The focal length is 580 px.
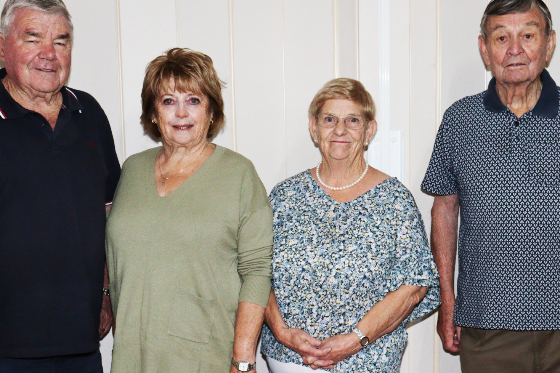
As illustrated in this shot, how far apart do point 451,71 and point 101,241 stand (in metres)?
1.48

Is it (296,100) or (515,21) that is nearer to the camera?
(515,21)

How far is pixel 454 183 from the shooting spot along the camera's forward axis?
84.3 inches

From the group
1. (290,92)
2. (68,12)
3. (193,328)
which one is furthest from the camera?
(290,92)

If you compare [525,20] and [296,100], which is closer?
[525,20]

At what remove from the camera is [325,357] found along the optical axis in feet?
5.82

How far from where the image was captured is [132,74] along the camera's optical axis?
92.9 inches

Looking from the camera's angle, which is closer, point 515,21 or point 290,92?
point 515,21

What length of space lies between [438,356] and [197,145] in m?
1.32

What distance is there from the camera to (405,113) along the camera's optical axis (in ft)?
7.72

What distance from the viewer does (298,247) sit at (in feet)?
6.08

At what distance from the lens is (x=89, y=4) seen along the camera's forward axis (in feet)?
7.71

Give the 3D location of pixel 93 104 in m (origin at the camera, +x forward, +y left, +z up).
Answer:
(2.08, 0.66, 0.29)

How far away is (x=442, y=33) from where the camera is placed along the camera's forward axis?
233 cm

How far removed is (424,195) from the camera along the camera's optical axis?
2373mm

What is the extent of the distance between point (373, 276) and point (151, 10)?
1382mm

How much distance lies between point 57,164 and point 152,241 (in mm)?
394

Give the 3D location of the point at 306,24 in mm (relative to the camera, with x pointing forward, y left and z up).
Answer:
(2385, -105, 650)

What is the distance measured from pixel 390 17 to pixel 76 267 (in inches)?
59.3

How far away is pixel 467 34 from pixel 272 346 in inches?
56.2

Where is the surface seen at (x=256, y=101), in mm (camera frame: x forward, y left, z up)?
(2392, 96, 342)

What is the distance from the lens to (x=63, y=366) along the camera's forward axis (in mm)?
1852

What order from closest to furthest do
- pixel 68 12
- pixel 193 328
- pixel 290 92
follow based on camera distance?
pixel 193 328 < pixel 68 12 < pixel 290 92
